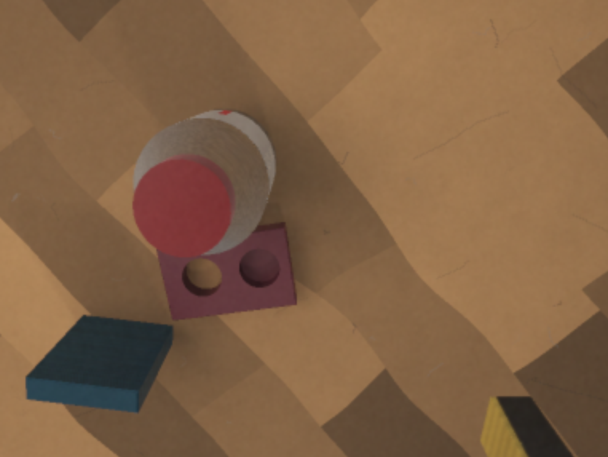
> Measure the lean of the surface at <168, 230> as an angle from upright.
90 deg
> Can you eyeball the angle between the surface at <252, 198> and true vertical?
27 deg
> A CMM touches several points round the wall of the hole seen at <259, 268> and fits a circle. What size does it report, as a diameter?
0.8 in
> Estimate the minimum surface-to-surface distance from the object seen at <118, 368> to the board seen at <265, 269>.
0.3 in
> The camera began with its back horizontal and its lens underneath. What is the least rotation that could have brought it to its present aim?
14 deg
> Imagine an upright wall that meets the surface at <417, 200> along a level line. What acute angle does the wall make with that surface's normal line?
0 deg
